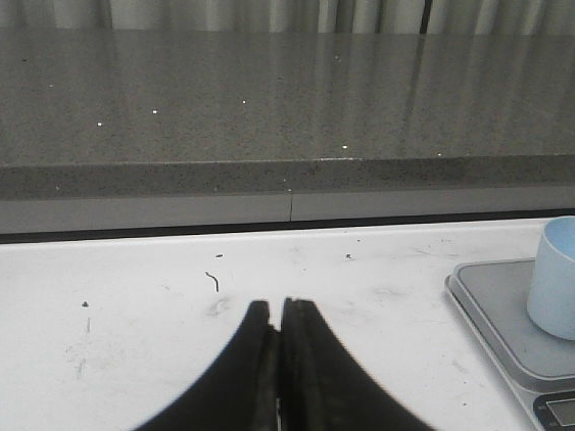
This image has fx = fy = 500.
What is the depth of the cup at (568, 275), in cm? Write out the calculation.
True span ≈ 10.0 cm
Edge pixels: (568, 217), (568, 339)
Span in the image = 339 - 217 = 122 px
Distance from the camera = focal length · true span / span in the image = 500 · 10.0 / 122 = 41.0 cm
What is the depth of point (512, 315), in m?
0.441
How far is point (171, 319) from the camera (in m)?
0.474
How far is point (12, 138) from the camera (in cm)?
57.2
